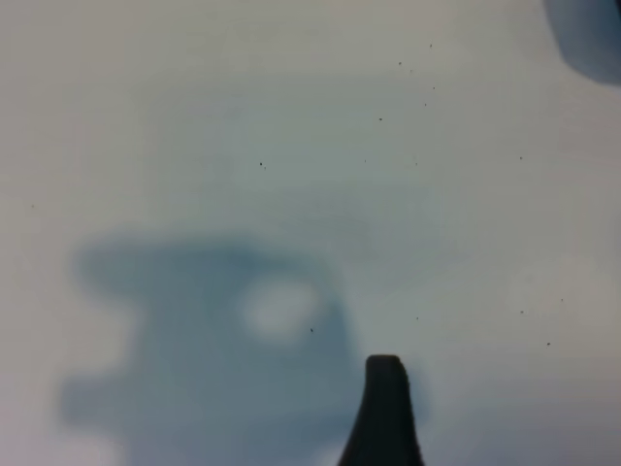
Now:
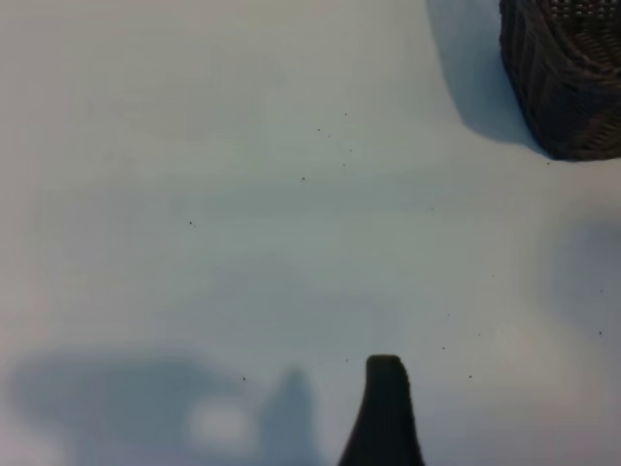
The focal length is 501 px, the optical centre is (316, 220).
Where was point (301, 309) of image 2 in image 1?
[359, 290]
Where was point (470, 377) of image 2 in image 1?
[536, 377]
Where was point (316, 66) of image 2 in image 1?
[390, 14]
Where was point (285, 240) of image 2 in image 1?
[346, 214]
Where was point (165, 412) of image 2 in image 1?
[218, 385]
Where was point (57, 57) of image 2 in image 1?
out of view
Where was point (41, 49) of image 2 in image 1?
out of view
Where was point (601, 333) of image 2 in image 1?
out of view
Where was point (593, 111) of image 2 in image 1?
out of view
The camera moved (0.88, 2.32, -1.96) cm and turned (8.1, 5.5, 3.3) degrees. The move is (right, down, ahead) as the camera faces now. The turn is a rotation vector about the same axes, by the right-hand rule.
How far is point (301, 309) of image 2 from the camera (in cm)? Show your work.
Match in image 1: (359, 290)
Lens distortion: small
Corrected for the turn = (359, 290) rotated by (-8.1, -5.5, -3.3) degrees = (317, 362)
Parallax in y = 362 − 309 = 53 px
Pixels from centre = 362 − 220 = 142 px
Depth = (focal length × move down − pixels from centre × move ahead) / parallax = (501 × 2.32 − 142 × (-1.96)) / 53 = (1162.32 − (-278.32)) / 53 = 1440.64 / 53 = 27.2 cm
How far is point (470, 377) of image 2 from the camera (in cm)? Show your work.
Match in image 1: (536, 377)
Lens distortion: small
Corrected for the turn = (536, 377) rotated by (-8.1, -5.5, -3.3) degrees = (501, 439)
Parallax in y = 439 − 377 = 62 px
Pixels from centre = 439 − 220 = 219 px
Depth = (focal length × move down − pixels from centre × move ahead) / parallax = (501 × 2.32 − 219 × (-1.96)) / 62 = (1162.32 − (-429.24)) / 62 = 1591.56 / 62 = 25.7 cm
